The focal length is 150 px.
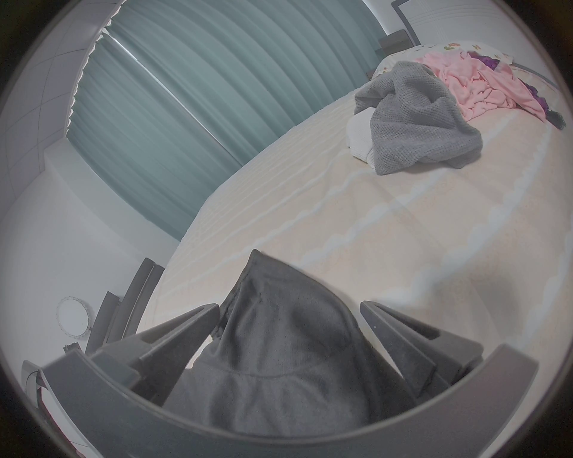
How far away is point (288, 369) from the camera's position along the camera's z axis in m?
0.093

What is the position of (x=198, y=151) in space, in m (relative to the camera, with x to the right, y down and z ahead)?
(-0.842, -0.736, 1.248)

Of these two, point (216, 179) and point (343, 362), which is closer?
point (343, 362)

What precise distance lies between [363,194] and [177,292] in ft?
1.614

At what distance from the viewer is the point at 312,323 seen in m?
0.108

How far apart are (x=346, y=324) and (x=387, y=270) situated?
5.3 centimetres

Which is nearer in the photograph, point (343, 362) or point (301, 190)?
point (343, 362)

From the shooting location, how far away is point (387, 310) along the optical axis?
7.1 cm

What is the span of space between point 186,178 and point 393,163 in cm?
182.9

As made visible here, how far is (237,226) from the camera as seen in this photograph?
1.164 feet

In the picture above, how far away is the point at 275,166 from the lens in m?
0.482

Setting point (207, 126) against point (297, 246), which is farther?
point (207, 126)

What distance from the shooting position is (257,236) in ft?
0.872

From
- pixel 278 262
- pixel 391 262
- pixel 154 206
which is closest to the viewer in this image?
pixel 391 262

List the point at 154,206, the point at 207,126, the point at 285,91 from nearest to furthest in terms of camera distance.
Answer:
1. the point at 285,91
2. the point at 207,126
3. the point at 154,206

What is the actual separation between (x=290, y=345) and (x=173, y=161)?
1.849 m

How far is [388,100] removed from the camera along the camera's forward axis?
142mm

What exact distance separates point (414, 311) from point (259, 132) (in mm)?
1403

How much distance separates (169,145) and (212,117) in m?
0.557

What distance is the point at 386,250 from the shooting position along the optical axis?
116 mm

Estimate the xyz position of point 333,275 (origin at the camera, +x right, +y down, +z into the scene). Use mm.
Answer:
(43, 42, 135)

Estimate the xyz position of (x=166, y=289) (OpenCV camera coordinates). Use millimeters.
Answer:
(-441, 224, 454)

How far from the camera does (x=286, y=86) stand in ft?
2.974
